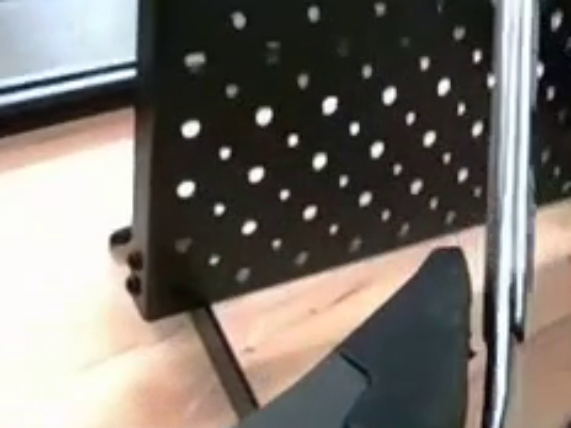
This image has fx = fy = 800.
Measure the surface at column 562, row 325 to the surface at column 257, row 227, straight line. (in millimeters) 162 millimeters
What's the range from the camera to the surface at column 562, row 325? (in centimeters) 37.6 centimeters
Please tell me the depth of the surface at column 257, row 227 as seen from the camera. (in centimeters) 32.3 centimeters
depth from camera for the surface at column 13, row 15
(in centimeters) 206.3 centimeters
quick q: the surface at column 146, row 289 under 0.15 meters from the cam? No
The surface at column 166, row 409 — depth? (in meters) 0.326 meters
